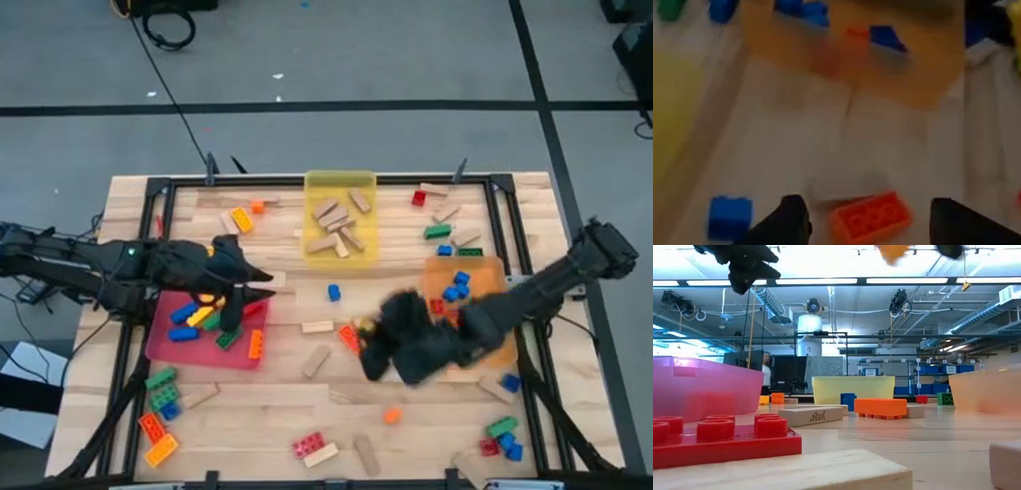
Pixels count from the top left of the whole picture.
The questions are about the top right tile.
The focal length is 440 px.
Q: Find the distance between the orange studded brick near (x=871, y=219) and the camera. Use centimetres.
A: 38.0
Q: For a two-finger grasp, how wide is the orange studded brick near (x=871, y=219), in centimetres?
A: 3.9
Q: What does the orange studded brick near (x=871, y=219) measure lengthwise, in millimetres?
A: 72
